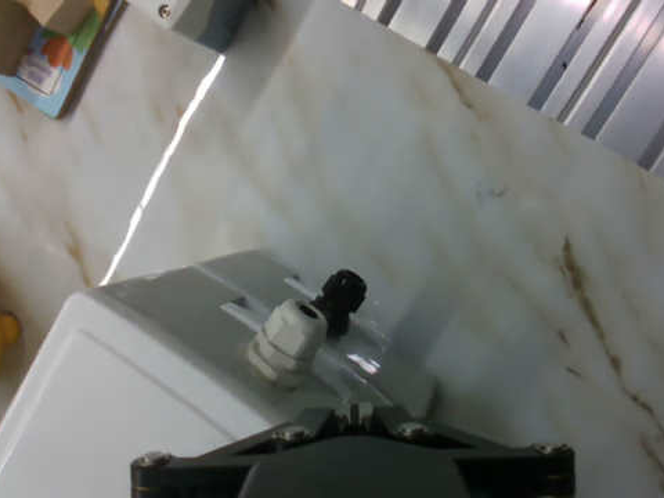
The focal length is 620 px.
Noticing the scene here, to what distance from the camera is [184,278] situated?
34.5 cm

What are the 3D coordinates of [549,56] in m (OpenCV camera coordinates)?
(0.142, -0.126, 0.402)

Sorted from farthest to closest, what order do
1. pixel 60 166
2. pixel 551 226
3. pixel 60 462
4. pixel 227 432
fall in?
1. pixel 60 166
2. pixel 551 226
3. pixel 60 462
4. pixel 227 432

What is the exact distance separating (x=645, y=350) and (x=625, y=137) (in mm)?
139

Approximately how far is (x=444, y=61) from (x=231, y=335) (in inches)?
9.35

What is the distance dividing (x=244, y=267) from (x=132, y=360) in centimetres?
14.0

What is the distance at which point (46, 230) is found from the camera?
1.692 ft

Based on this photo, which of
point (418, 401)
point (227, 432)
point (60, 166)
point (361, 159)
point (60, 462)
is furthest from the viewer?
point (60, 166)

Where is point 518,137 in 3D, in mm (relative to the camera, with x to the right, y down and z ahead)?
(124, -74, 411)

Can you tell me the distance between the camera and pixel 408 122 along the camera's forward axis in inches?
16.92

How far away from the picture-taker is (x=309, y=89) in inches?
17.59

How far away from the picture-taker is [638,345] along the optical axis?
402 mm

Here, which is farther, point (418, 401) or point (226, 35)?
point (226, 35)

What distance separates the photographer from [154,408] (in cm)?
27.4

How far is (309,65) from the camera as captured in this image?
1.461ft

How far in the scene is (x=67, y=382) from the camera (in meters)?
0.285

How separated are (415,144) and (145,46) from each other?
218 mm

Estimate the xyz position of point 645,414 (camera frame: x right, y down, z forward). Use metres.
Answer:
(0.206, 0.109, 0.404)

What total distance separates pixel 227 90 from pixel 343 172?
0.106 m

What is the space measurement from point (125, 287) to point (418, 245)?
208mm

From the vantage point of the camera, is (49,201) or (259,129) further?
(49,201)

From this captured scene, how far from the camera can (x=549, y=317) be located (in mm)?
416

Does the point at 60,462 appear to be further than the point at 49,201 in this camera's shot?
No
